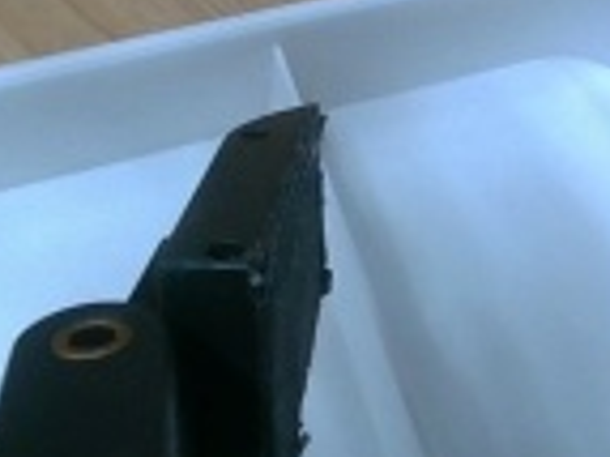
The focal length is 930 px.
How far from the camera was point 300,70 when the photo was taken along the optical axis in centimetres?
16.1

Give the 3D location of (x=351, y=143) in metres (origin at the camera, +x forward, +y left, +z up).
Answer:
(0.170, -0.009, 0.016)

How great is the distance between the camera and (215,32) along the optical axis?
149 millimetres

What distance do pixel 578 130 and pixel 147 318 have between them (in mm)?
121

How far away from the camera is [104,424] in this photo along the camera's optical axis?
0.06 meters

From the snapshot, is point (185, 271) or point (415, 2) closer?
point (185, 271)

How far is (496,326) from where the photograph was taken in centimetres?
15.7

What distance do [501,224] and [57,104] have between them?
0.256 ft

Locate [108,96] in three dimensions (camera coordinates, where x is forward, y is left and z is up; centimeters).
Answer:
(15.2, 3.1, 2.2)

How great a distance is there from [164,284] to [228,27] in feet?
0.27

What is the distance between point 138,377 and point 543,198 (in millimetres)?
115

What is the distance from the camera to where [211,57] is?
0.15m

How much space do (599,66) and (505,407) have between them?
7.2 cm

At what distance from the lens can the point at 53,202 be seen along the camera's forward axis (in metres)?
0.16

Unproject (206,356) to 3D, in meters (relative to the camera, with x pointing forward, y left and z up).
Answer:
(0.077, 0.008, -0.010)

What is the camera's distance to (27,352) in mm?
71

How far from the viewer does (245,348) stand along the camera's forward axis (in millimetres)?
77

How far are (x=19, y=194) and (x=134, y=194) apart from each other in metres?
0.02

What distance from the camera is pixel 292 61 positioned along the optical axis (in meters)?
0.16
